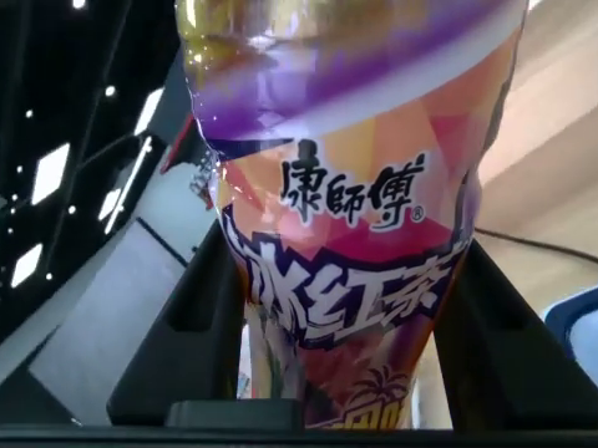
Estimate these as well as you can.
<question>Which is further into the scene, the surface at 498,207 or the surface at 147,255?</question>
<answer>The surface at 147,255</answer>
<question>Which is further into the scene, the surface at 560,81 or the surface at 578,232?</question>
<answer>The surface at 560,81</answer>
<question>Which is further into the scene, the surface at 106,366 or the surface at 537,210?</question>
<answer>The surface at 106,366</answer>
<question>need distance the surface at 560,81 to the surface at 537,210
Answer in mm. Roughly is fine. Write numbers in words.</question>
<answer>One hundred fifty-five millimetres</answer>
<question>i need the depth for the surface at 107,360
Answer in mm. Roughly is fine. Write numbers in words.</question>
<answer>Eight hundred eighty-six millimetres</answer>
